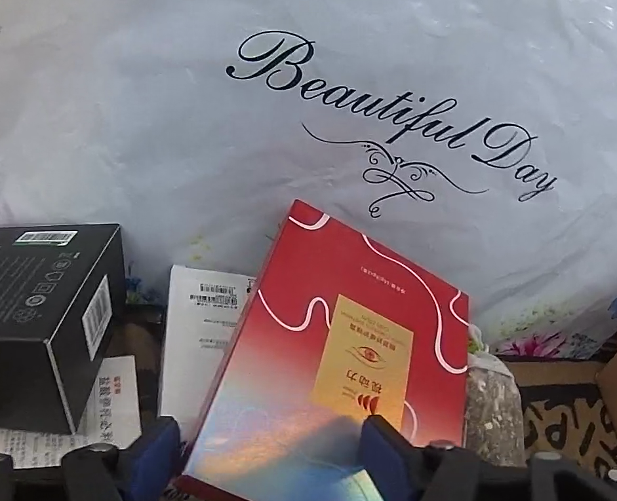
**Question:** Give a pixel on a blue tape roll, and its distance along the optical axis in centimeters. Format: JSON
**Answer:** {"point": null, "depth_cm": null}

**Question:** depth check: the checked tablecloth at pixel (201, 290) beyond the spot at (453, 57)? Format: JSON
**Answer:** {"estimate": null}

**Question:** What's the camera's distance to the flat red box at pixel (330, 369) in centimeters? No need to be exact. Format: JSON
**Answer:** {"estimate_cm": 16}

